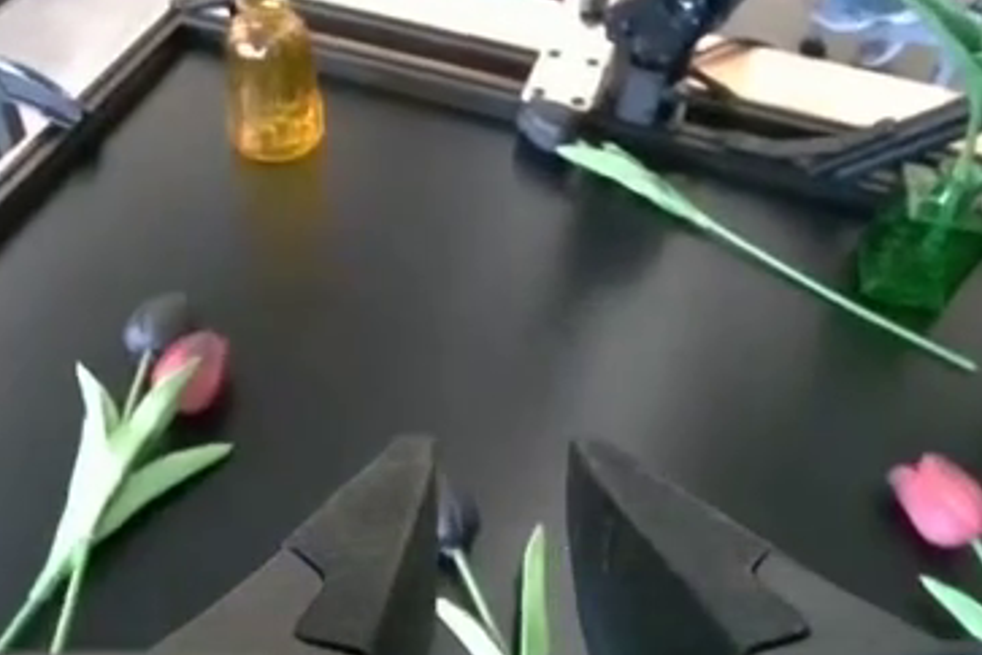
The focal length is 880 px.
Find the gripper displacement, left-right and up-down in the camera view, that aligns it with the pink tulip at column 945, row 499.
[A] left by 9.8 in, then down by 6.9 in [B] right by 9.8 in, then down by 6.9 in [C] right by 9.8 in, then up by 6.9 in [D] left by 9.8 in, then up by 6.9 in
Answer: [B] right by 9.8 in, then down by 6.9 in
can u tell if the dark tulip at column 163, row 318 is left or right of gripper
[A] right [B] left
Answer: [B] left
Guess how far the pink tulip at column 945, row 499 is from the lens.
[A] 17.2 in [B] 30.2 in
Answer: [A] 17.2 in
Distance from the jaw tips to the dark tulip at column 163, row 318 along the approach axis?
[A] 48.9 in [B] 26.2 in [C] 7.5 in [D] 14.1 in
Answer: [D] 14.1 in
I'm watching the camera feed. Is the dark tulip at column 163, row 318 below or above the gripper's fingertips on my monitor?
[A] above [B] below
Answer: [A] above
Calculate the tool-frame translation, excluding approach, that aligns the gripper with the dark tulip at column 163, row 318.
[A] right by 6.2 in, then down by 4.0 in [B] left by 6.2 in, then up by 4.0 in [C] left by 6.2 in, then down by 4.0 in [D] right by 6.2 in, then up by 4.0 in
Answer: [C] left by 6.2 in, then down by 4.0 in
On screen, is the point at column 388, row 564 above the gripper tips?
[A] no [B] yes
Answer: [A] no
